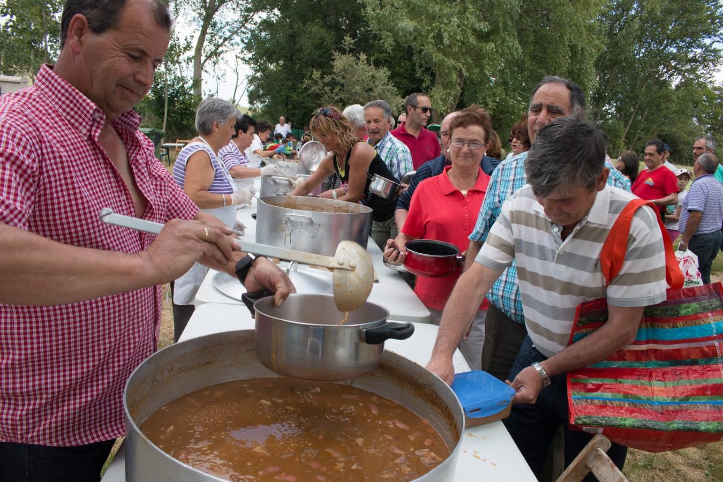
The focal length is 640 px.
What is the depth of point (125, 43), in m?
1.233
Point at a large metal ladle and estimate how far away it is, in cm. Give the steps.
Location: (341, 264)
Opposite edges: (100, 212), (371, 279)
Span in pixels = sqrt((371 - 100)^2 + (279 - 212)^2) = 279 px
Physical span: about 57.2 cm
Distance = focal length * physical span / span in pixels = 640 * 57.2 / 279 = 131.2 cm
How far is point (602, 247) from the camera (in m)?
1.645
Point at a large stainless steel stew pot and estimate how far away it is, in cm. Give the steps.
Location: (320, 336)
Opposite edges: (256, 329), (410, 336)
Span in pixels = sqrt((410 - 256)^2 + (336 - 329)^2) = 154 px
Physical span: about 30.5 cm
Distance = focal length * physical span / span in pixels = 640 * 30.5 / 154 = 126.8 cm
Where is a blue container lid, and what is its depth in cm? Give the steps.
Location: (481, 393)
Opposite edges: (452, 384), (510, 401)
Span in pixels = sqrt((510 - 452)^2 + (401 - 384)^2) = 60 px
Physical span: about 14.2 cm
Distance = focal length * physical span / span in pixels = 640 * 14.2 / 60 = 151.5 cm
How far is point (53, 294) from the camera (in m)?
1.063
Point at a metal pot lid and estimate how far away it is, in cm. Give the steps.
Location: (295, 275)
Opposite edges: (214, 285), (330, 281)
Span in pixels = sqrt((330 - 214)^2 + (285 - 281)^2) = 116 px
Physical span: about 40.2 cm
Distance = focal length * physical span / span in pixels = 640 * 40.2 / 116 = 221.8 cm
